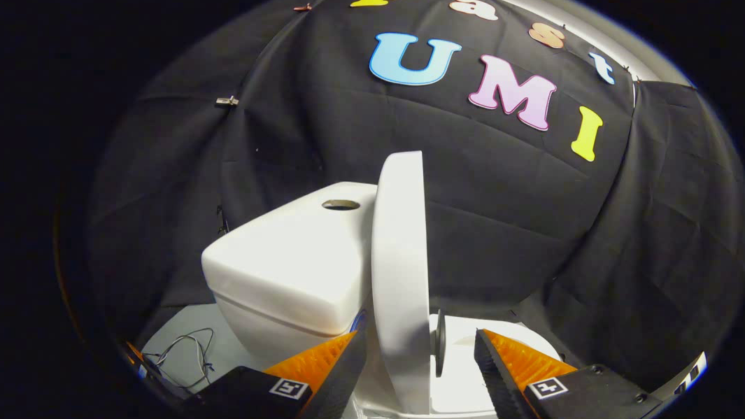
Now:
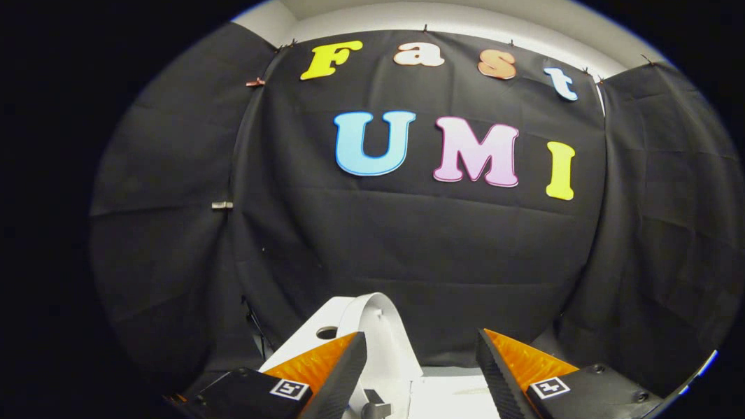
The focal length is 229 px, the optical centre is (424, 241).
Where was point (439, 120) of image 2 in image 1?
[484, 56]
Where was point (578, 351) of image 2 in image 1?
[566, 322]
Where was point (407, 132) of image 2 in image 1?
[450, 57]
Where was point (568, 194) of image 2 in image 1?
[590, 156]
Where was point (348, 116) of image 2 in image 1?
[392, 35]
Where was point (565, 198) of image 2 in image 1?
[586, 158]
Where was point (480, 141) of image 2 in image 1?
[519, 83]
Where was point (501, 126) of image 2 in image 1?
[541, 78]
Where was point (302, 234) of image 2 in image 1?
[307, 135]
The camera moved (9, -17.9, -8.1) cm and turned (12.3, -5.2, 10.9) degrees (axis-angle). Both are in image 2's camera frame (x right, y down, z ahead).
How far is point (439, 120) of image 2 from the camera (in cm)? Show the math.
Match in image 1: (484, 56)
Lens distortion: too large to triangulate
Depth by eye ≈ 83.8 cm
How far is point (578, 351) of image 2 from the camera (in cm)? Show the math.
Match in image 1: (566, 322)
Lens distortion: too large to triangulate
Depth by eye ≈ 92.4 cm
